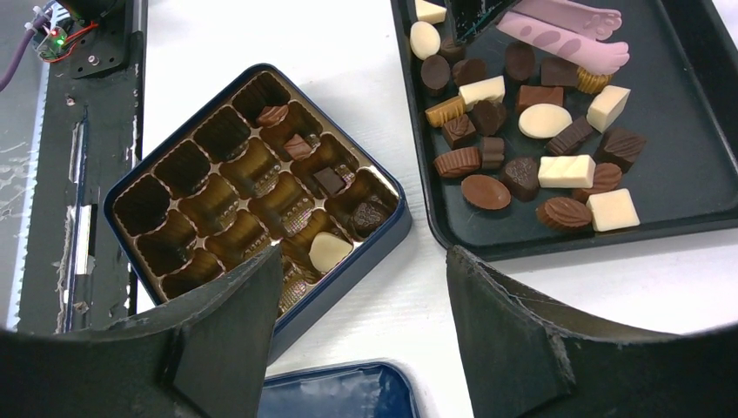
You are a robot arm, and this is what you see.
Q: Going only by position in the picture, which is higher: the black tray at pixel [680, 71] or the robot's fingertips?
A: In the picture, the black tray at pixel [680, 71] appears higher than the robot's fingertips.
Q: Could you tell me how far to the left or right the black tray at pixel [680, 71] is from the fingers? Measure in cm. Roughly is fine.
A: From here, 25 centimeters to the right.
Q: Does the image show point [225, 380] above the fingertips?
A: No.
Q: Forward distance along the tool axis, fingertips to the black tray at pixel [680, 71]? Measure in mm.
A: I'd say 195 millimeters.
